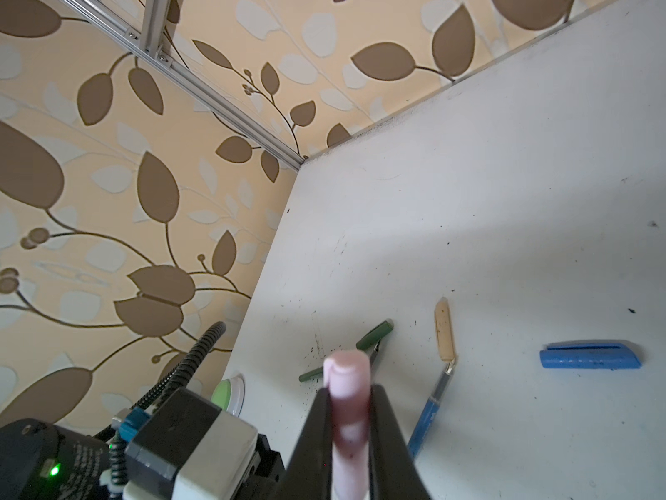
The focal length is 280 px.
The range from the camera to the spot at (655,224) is 20.1 cm.
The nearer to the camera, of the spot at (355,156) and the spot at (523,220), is the spot at (523,220).
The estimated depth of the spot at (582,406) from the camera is 19.8 cm.
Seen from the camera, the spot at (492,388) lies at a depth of 24.7 cm.
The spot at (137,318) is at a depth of 64.8 cm.
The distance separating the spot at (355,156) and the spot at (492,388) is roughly 47.9 cm.
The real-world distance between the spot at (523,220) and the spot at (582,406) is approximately 16.1 cm.
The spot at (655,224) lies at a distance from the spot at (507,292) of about 11.7 cm.
